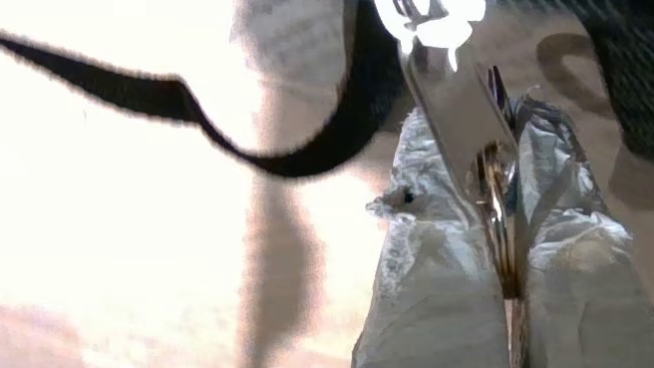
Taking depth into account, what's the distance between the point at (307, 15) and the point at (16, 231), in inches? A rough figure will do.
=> The point at (16, 231) lies at a distance from the point at (307, 15) of about 8 in.
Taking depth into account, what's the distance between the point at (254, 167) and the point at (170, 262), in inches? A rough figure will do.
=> The point at (170, 262) lies at a distance from the point at (254, 167) of about 3 in.
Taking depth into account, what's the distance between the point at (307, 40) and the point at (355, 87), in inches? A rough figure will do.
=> The point at (355, 87) lies at a distance from the point at (307, 40) of about 1 in.
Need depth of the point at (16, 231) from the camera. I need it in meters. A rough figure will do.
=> The camera sees the point at (16, 231) at a depth of 0.36 m.
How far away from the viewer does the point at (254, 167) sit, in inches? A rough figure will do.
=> The estimated depth of the point at (254, 167) from the camera is 11 in.
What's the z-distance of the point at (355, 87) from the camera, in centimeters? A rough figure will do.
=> The camera sees the point at (355, 87) at a depth of 25 cm.
